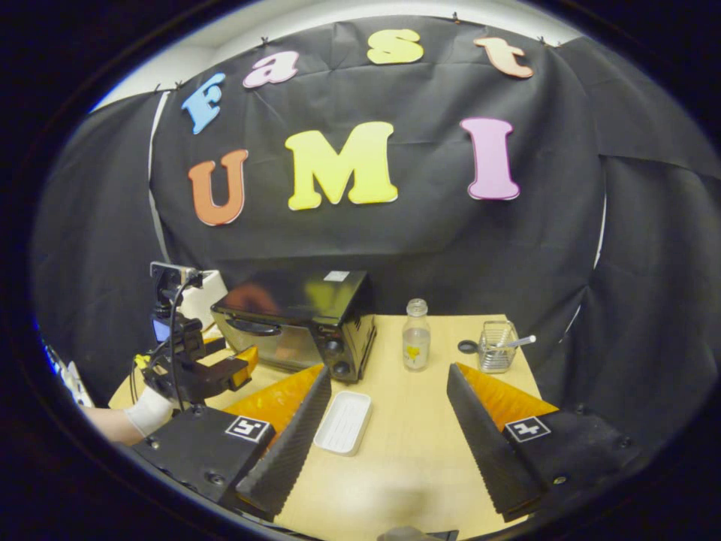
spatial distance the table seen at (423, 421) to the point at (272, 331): 0.345m
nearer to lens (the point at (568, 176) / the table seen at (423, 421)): The table seen at (423, 421)
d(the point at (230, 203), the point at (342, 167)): 0.454m
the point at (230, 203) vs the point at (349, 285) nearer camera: The point at (349, 285)
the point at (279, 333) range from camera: 0.450m
